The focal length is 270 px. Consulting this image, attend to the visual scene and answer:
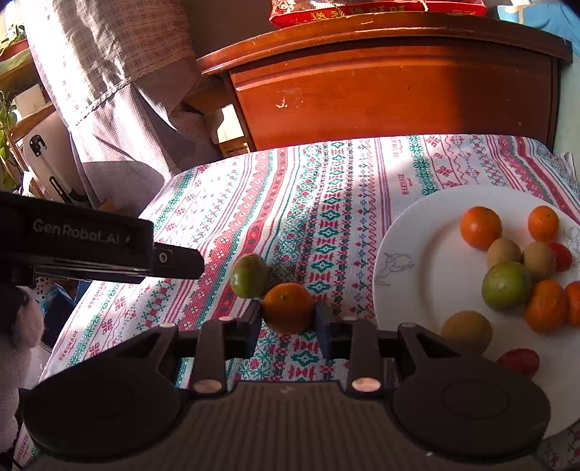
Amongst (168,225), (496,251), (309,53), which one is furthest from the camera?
(168,225)

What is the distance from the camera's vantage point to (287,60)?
271 millimetres

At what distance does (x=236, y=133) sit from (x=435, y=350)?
0.516 metres

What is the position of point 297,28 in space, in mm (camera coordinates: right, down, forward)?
(13, -235, 226)

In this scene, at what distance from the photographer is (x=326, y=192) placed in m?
0.258

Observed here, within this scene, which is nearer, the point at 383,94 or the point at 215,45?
the point at 383,94

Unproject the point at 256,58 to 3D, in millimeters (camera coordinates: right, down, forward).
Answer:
(-36, -220, 265)

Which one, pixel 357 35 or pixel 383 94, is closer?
pixel 357 35

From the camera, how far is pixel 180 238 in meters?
0.282

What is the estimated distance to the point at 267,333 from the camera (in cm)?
17.0

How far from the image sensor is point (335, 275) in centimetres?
19.1

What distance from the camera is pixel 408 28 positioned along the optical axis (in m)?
0.190

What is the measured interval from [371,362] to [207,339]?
0.163ft

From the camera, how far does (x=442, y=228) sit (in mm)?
181

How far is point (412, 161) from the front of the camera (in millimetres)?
261

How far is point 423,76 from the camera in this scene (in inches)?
9.25

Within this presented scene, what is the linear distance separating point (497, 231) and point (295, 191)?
19.7cm

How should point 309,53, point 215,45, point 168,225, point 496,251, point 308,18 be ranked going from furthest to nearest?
1. point 215,45
2. point 308,18
3. point 168,225
4. point 309,53
5. point 496,251

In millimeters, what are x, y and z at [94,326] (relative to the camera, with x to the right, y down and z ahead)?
(-194, 84, 212)

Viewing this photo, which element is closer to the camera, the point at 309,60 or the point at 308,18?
the point at 309,60

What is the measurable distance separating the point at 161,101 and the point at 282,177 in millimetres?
335

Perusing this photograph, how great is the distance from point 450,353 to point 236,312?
0.497 ft

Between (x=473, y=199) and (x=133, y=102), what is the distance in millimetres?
562
